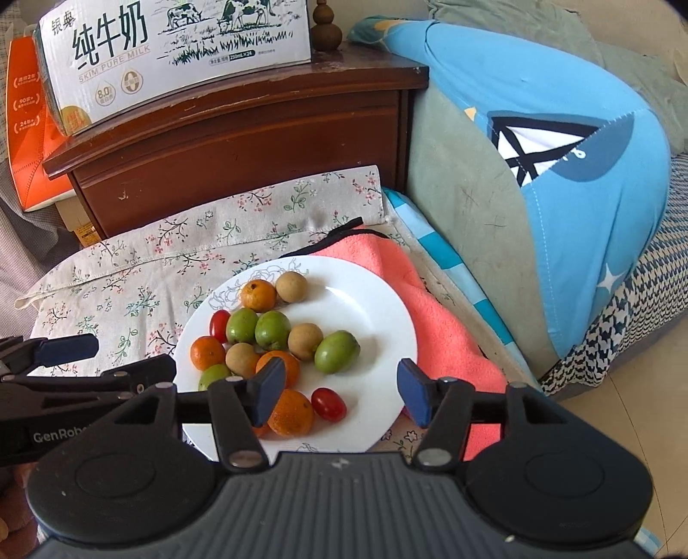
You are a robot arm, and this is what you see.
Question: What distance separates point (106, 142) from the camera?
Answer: Depth: 26.3 cm.

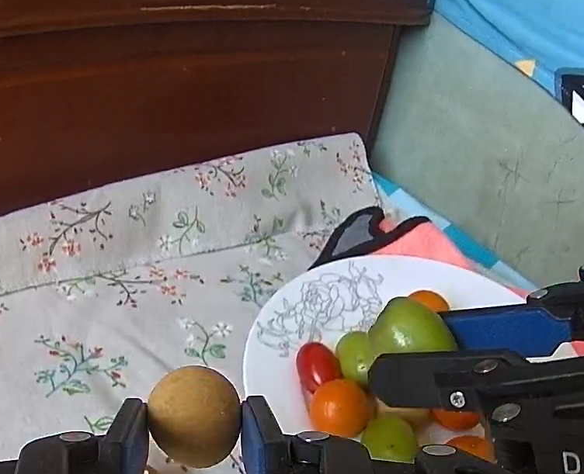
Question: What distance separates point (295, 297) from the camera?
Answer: Depth: 33.8 cm.

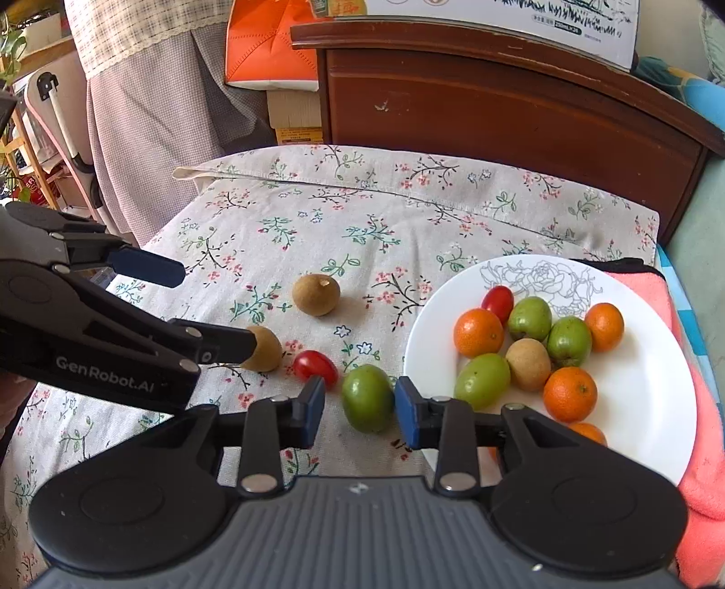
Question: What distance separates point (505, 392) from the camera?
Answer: Depth: 15.6 cm.

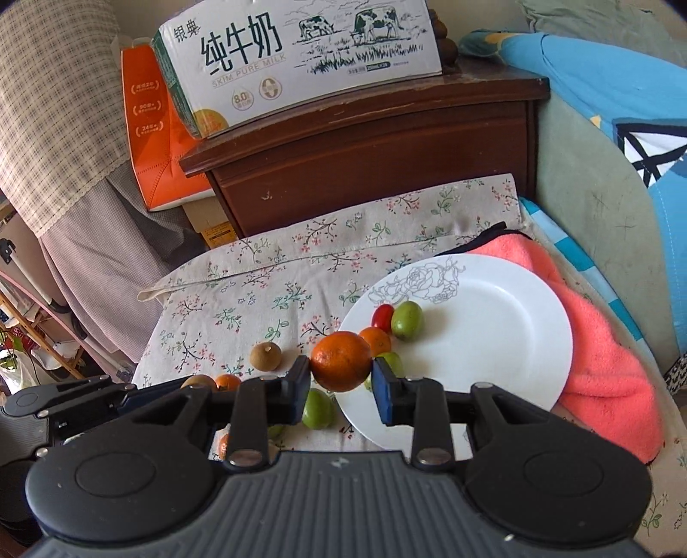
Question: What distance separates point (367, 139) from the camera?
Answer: Depth: 35.9 cm.

